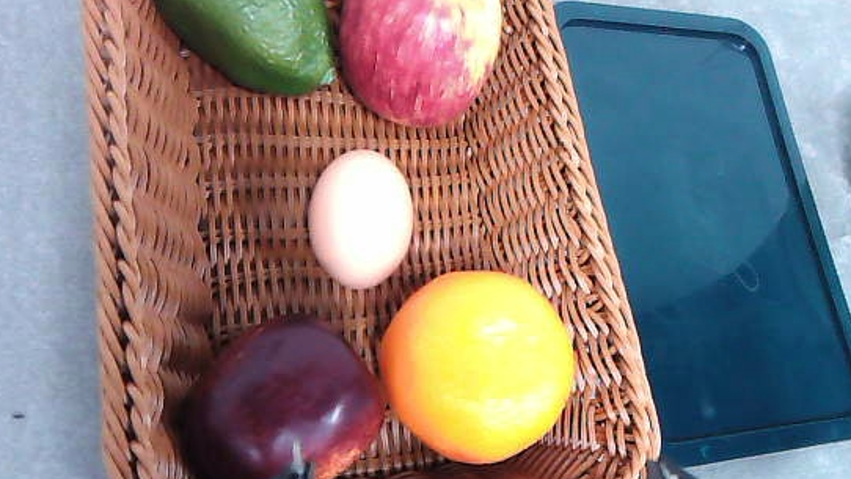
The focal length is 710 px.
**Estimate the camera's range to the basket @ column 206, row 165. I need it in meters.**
Roughly 0.312 m from the viewpoint.

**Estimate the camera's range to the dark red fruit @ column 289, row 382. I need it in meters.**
Roughly 0.238 m from the viewpoint.

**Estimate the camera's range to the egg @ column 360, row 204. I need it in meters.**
Roughly 0.290 m from the viewpoint.

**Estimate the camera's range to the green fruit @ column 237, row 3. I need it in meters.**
Roughly 0.287 m from the viewpoint.

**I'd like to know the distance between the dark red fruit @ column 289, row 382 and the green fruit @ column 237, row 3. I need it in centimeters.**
About 15.8 cm.

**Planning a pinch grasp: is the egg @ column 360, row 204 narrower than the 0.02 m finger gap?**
no

